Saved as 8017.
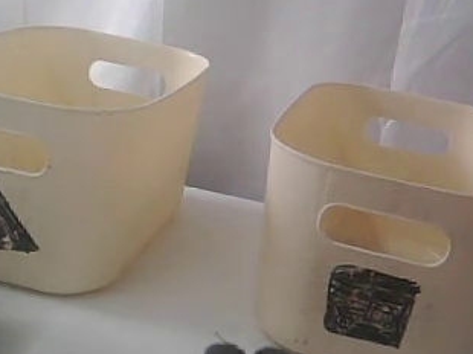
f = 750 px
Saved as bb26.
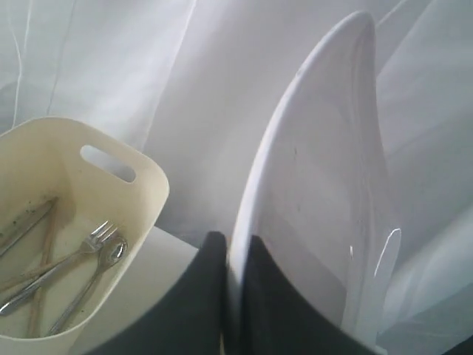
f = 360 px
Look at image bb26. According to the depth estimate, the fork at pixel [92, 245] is 19.9 inches from the camera.
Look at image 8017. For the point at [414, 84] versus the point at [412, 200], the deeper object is the point at [414, 84].
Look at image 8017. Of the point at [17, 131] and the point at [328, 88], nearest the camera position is the point at [17, 131].
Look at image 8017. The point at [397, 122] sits 27.7 inches from the camera.
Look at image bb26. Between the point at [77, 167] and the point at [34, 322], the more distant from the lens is the point at [77, 167].
